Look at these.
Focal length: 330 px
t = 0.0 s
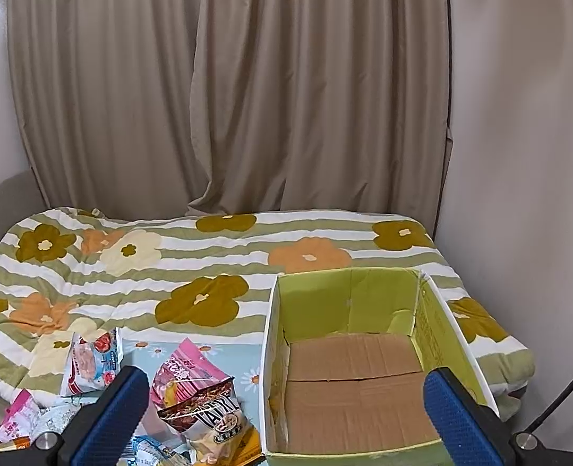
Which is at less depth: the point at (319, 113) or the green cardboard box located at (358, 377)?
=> The green cardboard box located at (358, 377)
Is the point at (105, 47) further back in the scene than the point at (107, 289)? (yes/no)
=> Yes
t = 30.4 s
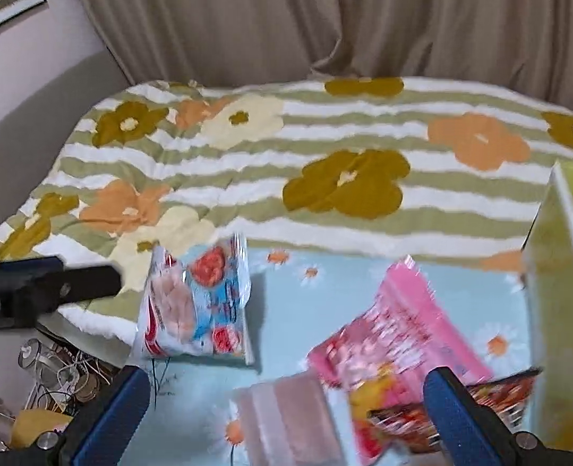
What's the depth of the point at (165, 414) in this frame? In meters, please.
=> 0.26 meters
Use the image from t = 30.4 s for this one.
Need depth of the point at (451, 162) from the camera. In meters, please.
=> 0.70 meters
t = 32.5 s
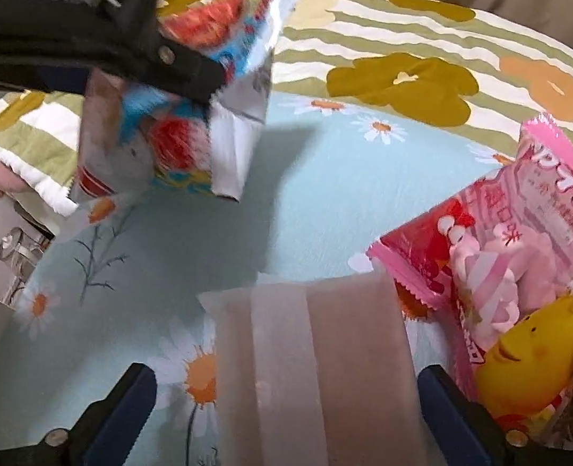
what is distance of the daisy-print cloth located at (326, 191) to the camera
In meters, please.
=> 0.17 meters
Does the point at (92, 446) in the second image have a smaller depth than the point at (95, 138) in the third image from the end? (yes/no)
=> Yes
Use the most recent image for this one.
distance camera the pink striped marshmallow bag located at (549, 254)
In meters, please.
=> 0.07 meters
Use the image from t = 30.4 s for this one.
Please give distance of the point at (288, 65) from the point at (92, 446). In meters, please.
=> 1.45 meters
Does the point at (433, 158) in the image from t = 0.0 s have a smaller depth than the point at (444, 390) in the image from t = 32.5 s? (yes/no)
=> No
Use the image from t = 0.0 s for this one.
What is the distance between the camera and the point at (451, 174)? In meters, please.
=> 1.35 meters
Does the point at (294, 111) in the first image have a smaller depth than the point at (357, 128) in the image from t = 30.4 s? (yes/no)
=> No
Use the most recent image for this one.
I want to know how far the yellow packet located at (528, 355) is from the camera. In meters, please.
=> 0.07 meters
